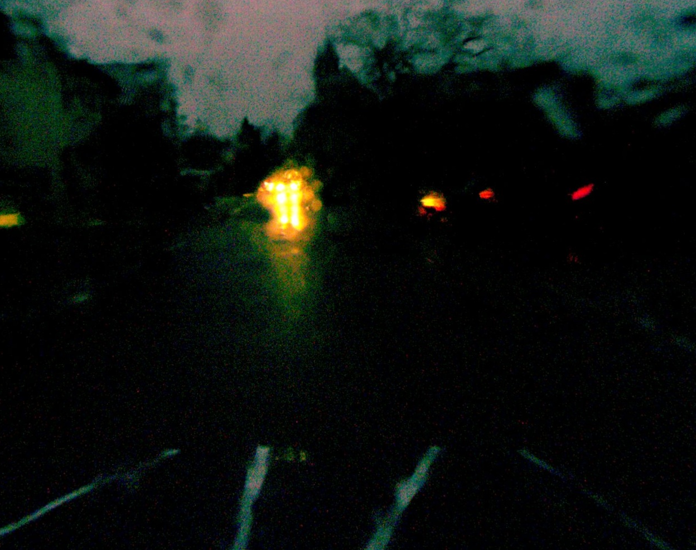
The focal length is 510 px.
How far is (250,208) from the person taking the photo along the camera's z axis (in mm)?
29750

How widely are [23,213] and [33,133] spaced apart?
167 inches

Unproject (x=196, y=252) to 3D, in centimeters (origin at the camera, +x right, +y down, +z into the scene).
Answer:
(-369, -50, 1191)

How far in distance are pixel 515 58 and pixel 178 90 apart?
1615 cm

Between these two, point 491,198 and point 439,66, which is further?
point 439,66

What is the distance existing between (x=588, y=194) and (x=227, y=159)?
47.2 meters

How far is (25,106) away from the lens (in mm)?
16207

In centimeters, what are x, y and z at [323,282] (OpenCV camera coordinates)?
(-46, 13, 850)

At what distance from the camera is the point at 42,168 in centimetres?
1687

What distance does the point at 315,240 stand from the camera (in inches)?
559

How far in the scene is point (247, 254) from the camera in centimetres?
1178

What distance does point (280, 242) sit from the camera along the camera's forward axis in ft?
44.9

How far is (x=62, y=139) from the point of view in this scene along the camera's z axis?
17827 millimetres

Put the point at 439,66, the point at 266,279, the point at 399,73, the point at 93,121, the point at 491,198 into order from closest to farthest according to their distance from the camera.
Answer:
1. the point at 266,279
2. the point at 491,198
3. the point at 93,121
4. the point at 399,73
5. the point at 439,66

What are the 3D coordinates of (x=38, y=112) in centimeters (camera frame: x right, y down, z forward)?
(-1130, -574, 1636)

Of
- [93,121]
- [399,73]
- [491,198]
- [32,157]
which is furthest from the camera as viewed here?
[399,73]

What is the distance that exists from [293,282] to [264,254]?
11.7 ft

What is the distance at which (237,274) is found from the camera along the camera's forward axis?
30.4ft

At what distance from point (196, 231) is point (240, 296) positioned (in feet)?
32.9

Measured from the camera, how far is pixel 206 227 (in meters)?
18.4

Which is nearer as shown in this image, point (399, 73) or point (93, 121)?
point (93, 121)

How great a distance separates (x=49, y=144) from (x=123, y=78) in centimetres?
2021
